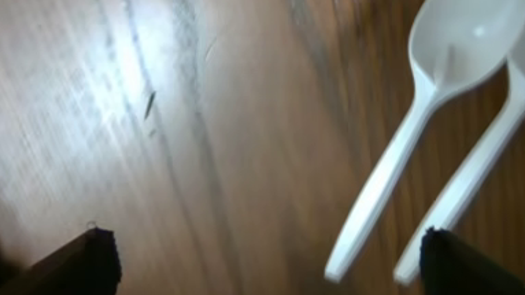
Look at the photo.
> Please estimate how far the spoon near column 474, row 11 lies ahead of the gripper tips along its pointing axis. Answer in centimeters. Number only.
9.1
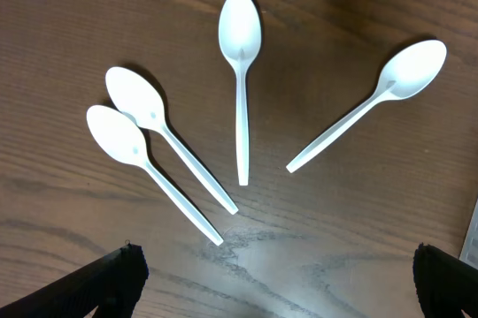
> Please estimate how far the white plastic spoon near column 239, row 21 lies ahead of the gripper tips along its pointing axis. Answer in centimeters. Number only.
20.4
